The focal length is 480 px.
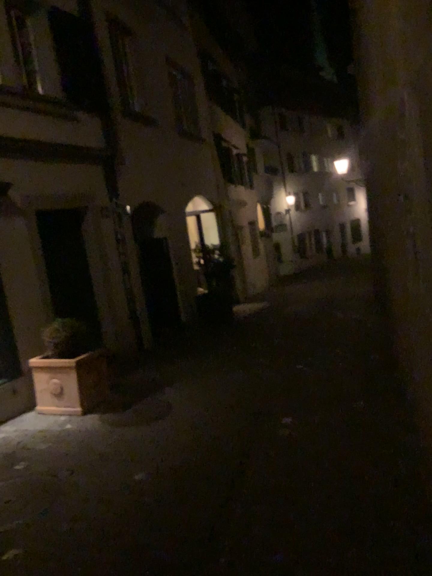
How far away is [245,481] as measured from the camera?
10.3 ft

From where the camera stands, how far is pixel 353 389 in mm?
4527

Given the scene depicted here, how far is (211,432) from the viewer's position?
4.03 m

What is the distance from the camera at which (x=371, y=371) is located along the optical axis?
4953 millimetres

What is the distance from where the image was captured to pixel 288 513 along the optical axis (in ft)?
8.89

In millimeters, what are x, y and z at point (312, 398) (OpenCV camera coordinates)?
(907, 1082, 4492)

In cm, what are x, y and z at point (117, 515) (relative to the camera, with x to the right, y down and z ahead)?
(-59, 140, 291)

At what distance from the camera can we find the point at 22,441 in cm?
428

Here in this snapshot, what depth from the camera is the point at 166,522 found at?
9.11ft

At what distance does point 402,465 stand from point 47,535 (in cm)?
216

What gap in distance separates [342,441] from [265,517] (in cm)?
102

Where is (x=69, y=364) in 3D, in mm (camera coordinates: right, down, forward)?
(-1427, 814, 4758)

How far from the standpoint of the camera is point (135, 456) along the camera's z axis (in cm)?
371

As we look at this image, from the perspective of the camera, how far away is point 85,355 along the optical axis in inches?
193
